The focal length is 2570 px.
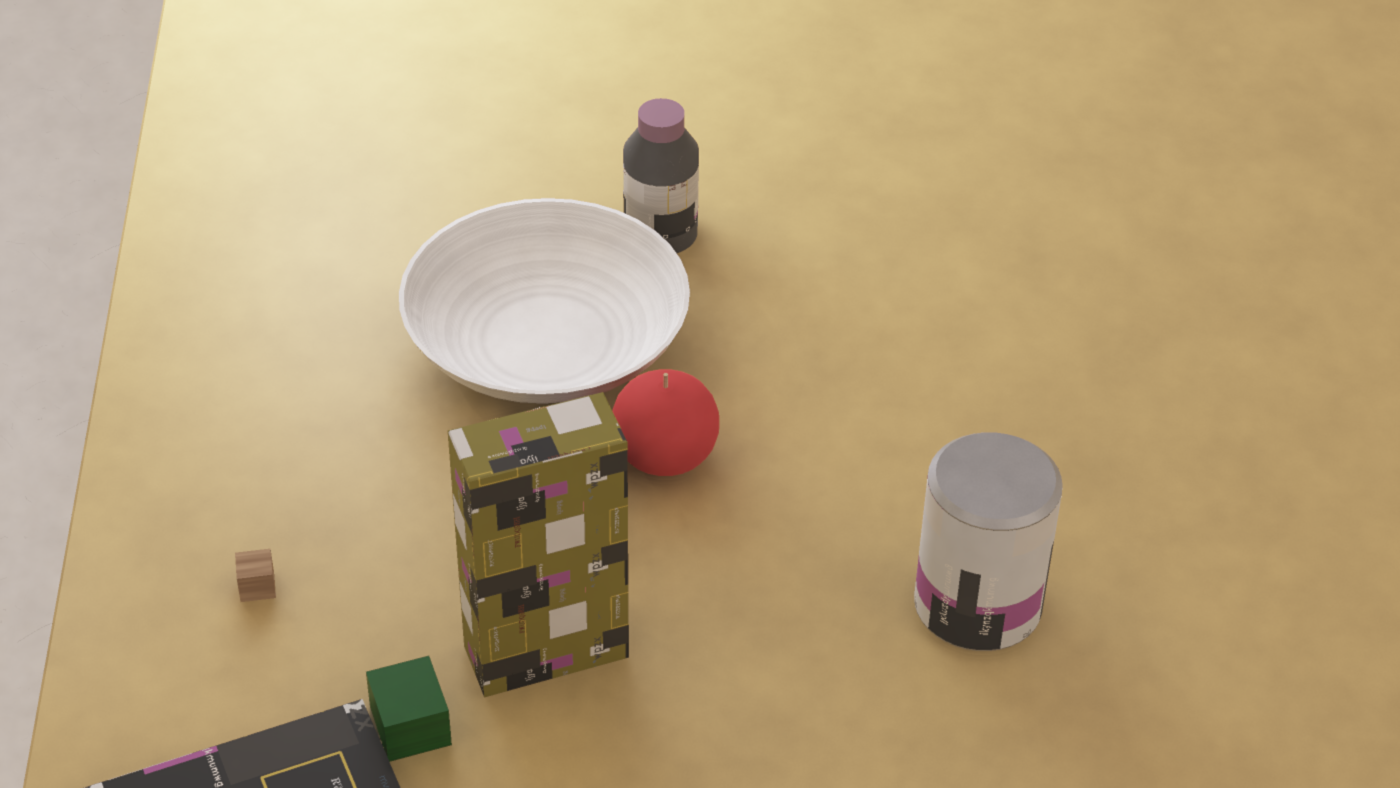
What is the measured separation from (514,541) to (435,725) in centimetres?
11.9

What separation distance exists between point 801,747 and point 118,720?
0.377 m

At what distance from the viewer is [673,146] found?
1649 mm

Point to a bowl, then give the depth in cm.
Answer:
(544, 299), 166.3 cm

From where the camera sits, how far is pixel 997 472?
141.1 centimetres

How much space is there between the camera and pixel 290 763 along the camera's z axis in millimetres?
1385

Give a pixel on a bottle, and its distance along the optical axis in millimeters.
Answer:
(662, 173), 1652 millimeters

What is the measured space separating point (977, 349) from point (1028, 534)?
10.57 inches

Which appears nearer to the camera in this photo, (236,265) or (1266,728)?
(1266,728)

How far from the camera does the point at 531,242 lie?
1.677 m

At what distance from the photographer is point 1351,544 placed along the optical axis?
5.004 feet

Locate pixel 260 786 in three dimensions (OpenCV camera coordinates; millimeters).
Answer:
(-235, 210, 1374)

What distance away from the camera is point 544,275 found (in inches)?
65.90

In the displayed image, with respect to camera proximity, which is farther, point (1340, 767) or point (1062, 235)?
point (1062, 235)

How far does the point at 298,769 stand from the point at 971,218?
0.621 metres

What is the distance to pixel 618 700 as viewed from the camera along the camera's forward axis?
143.3cm

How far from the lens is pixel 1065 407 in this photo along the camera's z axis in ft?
5.264

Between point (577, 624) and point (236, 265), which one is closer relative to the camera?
point (577, 624)

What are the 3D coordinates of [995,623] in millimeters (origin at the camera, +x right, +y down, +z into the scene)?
(166, 129, 1441)
